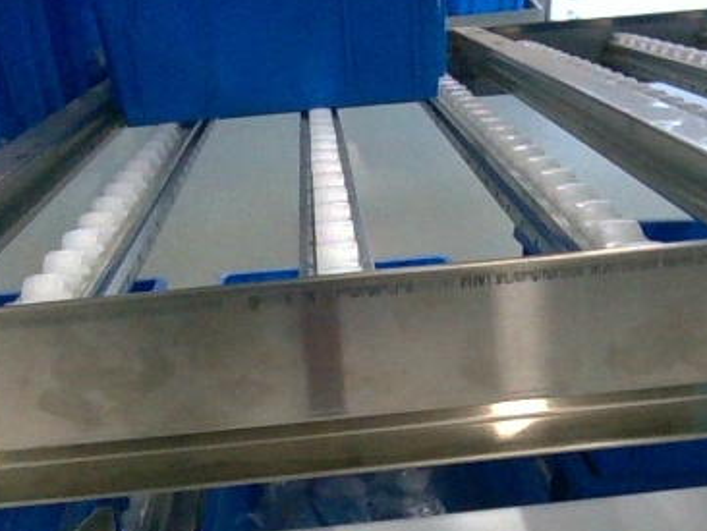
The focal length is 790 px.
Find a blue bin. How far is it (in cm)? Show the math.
Position in the image: (225, 31)
Edges: (100, 28), (441, 0)
Size in the image = √((441 − 100)² + (28 − 0)²) = 342 px
Real size ≈ 32.0 cm
Depth = focal length × real size ÷ size in the image = 790 × 32.0 ÷ 342 = 73.9 cm
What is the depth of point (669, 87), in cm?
99.4
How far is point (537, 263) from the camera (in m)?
0.300
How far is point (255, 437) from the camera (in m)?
0.343
